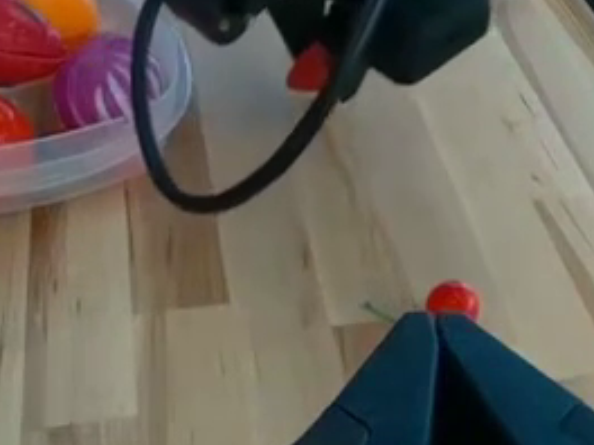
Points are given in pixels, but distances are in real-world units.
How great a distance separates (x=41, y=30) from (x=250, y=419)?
0.219 meters

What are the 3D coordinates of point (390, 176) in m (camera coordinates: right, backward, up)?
(0.055, -0.419, 0.026)

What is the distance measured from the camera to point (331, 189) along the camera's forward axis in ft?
1.332

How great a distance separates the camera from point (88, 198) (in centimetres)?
38.3

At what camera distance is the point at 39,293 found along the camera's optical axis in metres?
0.341

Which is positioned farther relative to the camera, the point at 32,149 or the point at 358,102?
the point at 358,102

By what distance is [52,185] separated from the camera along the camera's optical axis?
346mm

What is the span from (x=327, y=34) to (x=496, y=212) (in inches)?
5.68

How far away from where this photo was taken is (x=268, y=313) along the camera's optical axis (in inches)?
13.65

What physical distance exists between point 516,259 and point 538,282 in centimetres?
1.8

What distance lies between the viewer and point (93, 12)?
415 mm

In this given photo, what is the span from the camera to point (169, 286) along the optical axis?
351 millimetres

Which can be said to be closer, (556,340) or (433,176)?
(556,340)

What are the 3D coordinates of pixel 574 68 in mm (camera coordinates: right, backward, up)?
(204, -519, 113)

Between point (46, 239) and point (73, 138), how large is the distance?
5.6cm

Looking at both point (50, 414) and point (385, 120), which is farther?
point (385, 120)

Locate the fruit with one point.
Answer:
(309, 73)

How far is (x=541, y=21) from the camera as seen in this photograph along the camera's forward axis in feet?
1.827
